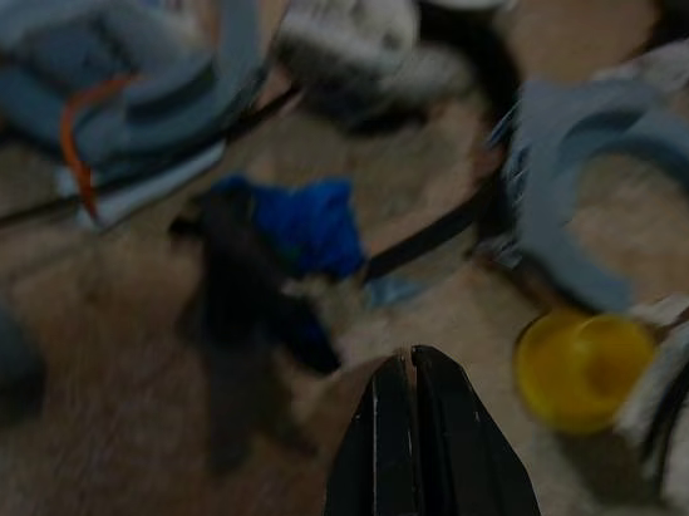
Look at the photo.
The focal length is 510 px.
Width of the small yellow plastic cap please. In inches, please.
roughly 1.0 inches

Camera-to-small yellow plastic cap range, in inches?
roughly 4.7 inches

